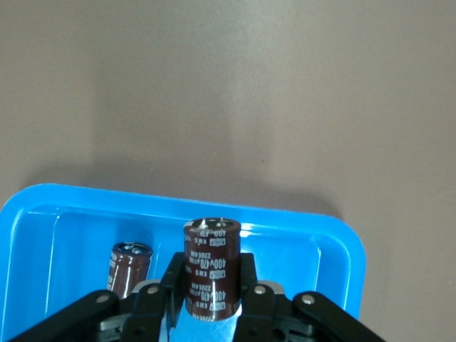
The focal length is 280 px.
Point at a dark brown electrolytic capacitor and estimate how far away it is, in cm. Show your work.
Position in the image: (212, 240)
Edges: (212, 218), (212, 320)
Apparent span = 320 − 218 = 102 px
Physical span ≈ 5.0 cm
Depth = focal length × physical span / apparent span = 280 × 5.0 / 102 = 13.7 cm
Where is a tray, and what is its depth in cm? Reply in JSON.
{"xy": [60, 231], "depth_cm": 21.6}
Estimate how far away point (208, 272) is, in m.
0.132
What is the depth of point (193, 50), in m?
0.219
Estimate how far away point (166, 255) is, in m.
0.222
